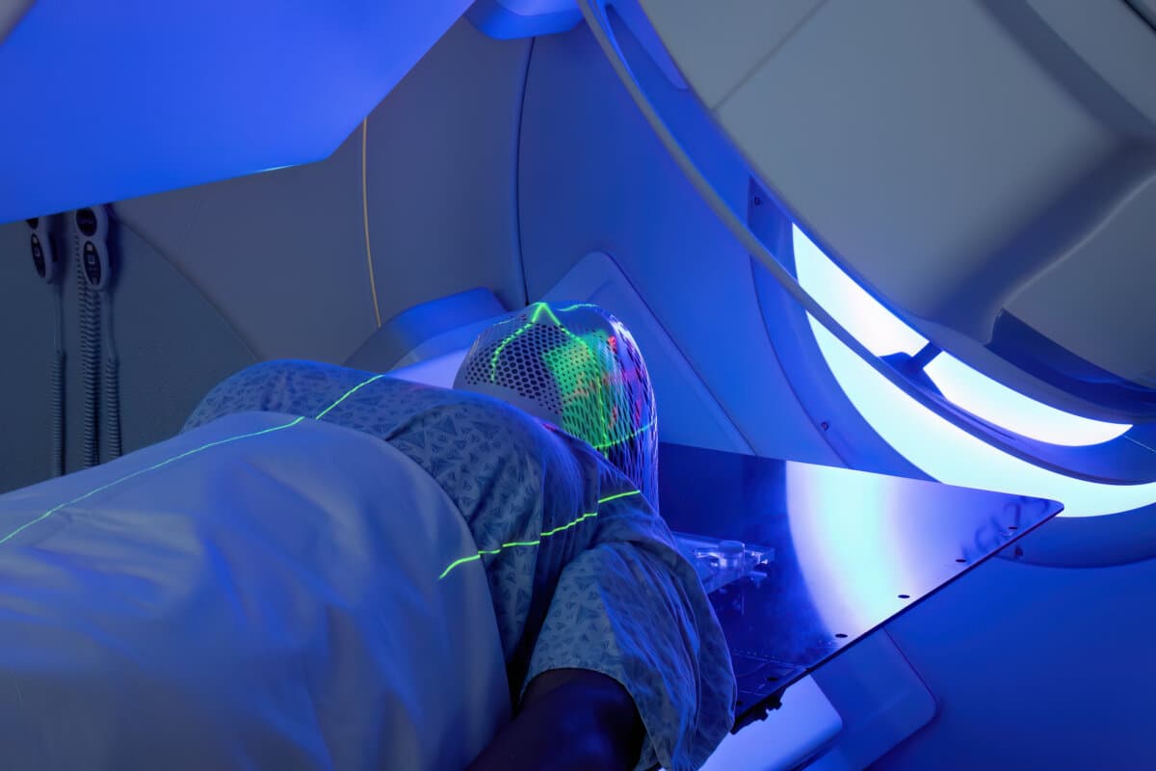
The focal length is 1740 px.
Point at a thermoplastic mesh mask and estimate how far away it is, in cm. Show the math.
Pixel: (572, 382)
Edges: (491, 326), (655, 439)
Size in pixels = √((655 - 491)² + (439 - 326)²) = 199 px
Real size ≈ 25.0 cm
Depth = focal length · real size / size in pixels = 1740 · 25.0 / 199 = 218.6 cm
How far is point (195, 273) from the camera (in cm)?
319.3
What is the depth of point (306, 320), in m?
3.15
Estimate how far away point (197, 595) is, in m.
1.51
